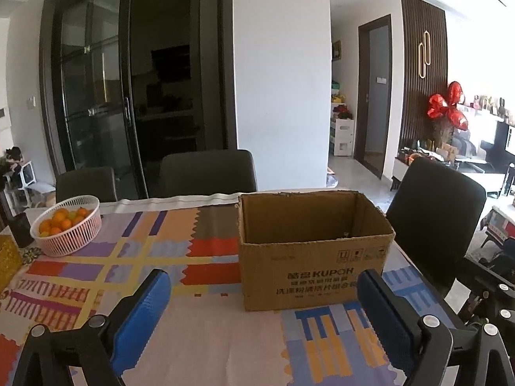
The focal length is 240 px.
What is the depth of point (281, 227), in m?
0.468
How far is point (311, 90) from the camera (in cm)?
135.2
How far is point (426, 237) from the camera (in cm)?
72.3
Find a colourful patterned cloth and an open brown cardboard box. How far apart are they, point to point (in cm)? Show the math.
Colourful patterned cloth: at (227, 353), depth: about 30.9 cm
Open brown cardboard box: at (313, 267), depth: about 33.3 cm
Gap across the image: about 18.3 cm
Depth gap = 33.3 - 30.9 = 2.4 cm
Straight-line distance = sqrt(gap across the image^2 + depth gap^2) = sqrt(18.3^2 + 2.4^2) = 18.5 cm
